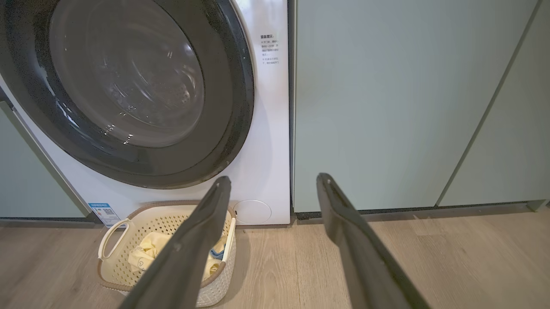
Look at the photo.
Input: Q: distance between the white washing machine at (268,129) and the cream basket at (112,266)? A rough figure will do.
Output: That's roughly 47 cm.
Input: How far away does the white washing machine at (268,129) sit from the point where this was shot? A rough figure will do.
Output: I'd estimate 46 cm.
Input: please estimate depth for point (385,265)
A rough figure will do.
Output: 6 cm from the camera.
Input: What depth would a depth sensor at the camera report for the cream basket at (112,266)? A rough figure will do.
Output: I'd say 46 cm.
Input: what depth is point (367,76) at
A rough figure will do.
Output: 40 cm from the camera.
Input: From the camera's viewpoint, is point (96,127) closer in than point (202,55)?
Output: No.
